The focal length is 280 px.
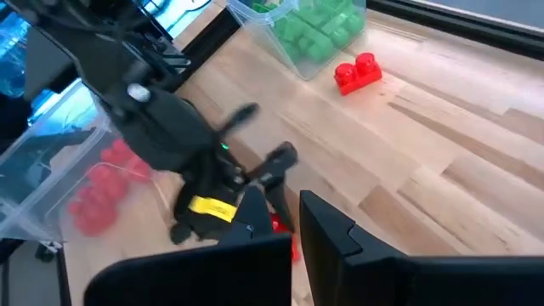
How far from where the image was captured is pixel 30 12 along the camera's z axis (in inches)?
10.15

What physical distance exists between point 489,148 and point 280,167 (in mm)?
235

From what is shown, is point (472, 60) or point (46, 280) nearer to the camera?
point (472, 60)

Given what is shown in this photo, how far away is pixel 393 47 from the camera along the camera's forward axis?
422mm

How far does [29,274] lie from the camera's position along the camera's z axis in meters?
0.542

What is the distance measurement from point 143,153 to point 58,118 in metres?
0.410

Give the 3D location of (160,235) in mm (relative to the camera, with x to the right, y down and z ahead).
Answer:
(-192, 135, 449)

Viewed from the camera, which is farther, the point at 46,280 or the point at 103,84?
the point at 46,280

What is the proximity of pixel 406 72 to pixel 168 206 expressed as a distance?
0.431 meters

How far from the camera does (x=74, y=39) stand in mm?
269

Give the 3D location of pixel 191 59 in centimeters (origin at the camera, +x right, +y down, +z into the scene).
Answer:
(-19.2, -20.9, 61.5)

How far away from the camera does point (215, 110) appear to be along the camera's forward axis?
1.741ft

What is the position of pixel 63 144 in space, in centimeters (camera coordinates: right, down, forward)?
(-41.9, -1.7, 53.5)

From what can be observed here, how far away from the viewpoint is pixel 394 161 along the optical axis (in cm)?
34.5

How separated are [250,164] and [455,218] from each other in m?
0.279

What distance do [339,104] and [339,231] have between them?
0.365m

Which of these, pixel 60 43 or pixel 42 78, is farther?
pixel 42 78

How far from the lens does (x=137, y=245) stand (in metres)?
0.461

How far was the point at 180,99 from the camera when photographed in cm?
23.2

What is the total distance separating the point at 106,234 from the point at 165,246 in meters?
0.155

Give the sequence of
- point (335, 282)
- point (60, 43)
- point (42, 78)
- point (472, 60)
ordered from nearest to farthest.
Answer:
1. point (335, 282)
2. point (60, 43)
3. point (472, 60)
4. point (42, 78)

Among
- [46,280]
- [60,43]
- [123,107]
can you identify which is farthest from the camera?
[46,280]

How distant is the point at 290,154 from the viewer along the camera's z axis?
295 mm
